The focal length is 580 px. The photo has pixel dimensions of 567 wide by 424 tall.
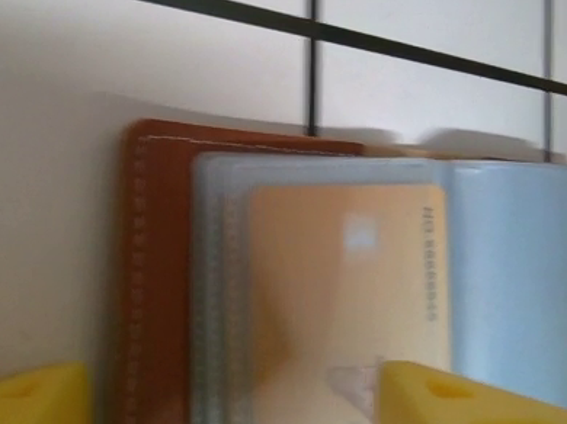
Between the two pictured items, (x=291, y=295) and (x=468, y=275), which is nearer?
(x=291, y=295)

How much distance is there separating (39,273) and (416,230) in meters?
0.076

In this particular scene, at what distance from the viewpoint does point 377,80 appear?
5.33 inches

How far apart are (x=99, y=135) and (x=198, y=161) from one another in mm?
17

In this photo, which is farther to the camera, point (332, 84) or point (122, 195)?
point (332, 84)

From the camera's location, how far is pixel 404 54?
0.465 ft

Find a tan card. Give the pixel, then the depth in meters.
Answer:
[345,305], 0.113 meters

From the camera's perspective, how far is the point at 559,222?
16.0 cm

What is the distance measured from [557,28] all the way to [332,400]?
0.145m

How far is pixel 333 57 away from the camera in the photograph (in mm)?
126

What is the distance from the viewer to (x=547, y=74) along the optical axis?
0.609ft

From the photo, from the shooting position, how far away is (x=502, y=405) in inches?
3.08

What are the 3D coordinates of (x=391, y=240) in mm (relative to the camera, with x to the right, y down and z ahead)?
(22, 6, 120)

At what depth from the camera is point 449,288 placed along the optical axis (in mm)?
132

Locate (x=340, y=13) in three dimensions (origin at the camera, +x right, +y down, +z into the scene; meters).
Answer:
(0.013, -0.044, 0.127)

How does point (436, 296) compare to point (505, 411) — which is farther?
point (436, 296)

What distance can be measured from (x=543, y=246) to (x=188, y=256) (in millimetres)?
100

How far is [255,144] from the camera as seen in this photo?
0.359 feet
